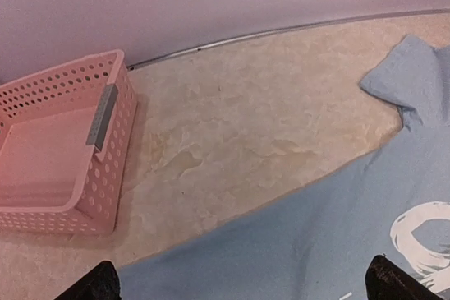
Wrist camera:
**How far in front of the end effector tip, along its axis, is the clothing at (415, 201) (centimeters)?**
12.5 centimeters

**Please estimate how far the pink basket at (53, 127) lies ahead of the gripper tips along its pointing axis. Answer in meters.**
0.285 meters

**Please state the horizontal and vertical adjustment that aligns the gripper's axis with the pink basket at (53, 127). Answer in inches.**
left 11.0 inches; down 2.8 inches

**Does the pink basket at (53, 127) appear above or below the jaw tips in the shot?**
above

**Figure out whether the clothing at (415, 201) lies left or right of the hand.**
right

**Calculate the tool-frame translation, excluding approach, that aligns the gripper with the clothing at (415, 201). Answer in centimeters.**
right 17.2 centimeters; down 7.8 centimeters

